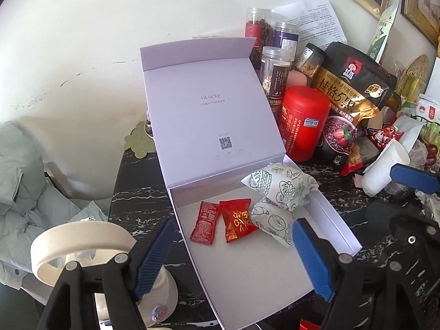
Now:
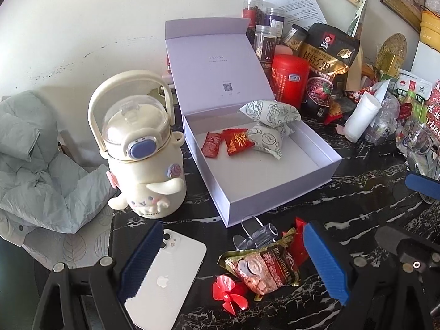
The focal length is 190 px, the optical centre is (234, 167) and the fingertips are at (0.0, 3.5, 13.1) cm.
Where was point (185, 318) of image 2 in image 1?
out of view
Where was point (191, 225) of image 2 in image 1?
[186, 328]
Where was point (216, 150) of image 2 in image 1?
[212, 233]
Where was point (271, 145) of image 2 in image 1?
[280, 230]
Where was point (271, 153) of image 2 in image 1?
[279, 241]
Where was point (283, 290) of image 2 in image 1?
out of view
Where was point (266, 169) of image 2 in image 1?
[271, 262]
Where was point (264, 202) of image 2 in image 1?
[266, 313]
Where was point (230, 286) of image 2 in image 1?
out of view
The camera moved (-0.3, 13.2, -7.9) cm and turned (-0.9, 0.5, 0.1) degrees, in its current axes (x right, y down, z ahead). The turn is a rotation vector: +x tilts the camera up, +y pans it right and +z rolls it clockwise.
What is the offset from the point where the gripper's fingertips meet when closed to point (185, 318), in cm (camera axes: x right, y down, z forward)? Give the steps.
Same point in image 1: out of view, so can't triangulate
Depth ≈ 17.0 cm
Right of the camera ≈ -5.9 cm
Down from the camera ≈ 18.3 cm
Offset = (right, down, depth) - fingertips = (-5.9, 18.3, 17.0) - (0.0, 3.5, 13.1) = (-5.9, 14.8, 3.9) cm
If I closed now, would that point be between the fingertips? no
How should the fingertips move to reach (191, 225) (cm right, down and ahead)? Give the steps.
Same point in image 1: (186, 328)
Lens distortion: too large to triangulate
Depth ≈ 26.4 cm
Right of the camera ≈ -6.3 cm
Down from the camera ≈ 8.4 cm
Offset = (right, down, depth) - fingertips = (-6.3, 8.4, 26.4) - (0.0, 3.5, 13.1) = (-6.3, 4.9, 13.3) cm
If I closed now, would that point be between the fingertips? no
